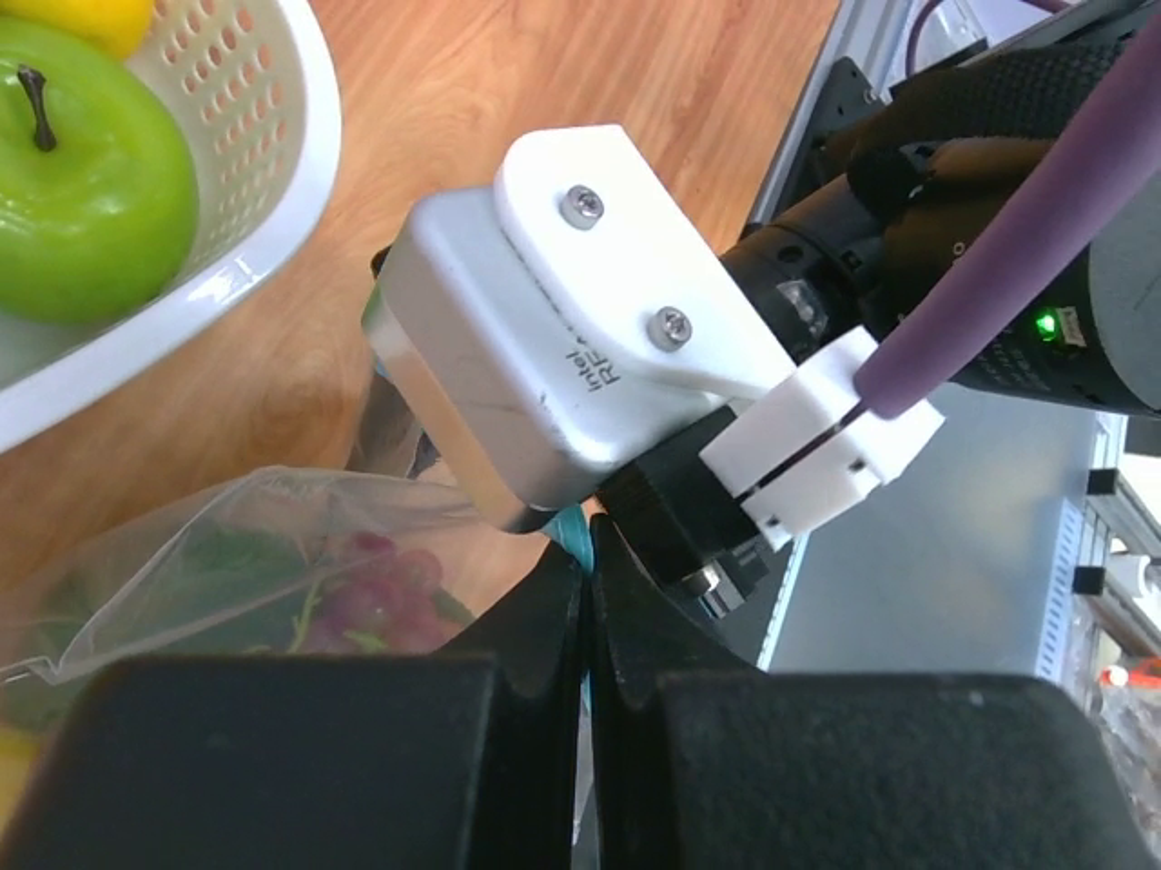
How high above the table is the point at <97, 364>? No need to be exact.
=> around 9 cm
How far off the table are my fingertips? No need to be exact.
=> around 17 cm
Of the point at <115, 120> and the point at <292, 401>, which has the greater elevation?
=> the point at <115, 120>
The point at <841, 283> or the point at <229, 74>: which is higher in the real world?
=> the point at <841, 283>
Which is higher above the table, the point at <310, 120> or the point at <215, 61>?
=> the point at <310, 120>
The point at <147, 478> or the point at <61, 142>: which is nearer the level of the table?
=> the point at <147, 478>
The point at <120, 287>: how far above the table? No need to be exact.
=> around 6 cm
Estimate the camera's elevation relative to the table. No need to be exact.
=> around 30 cm
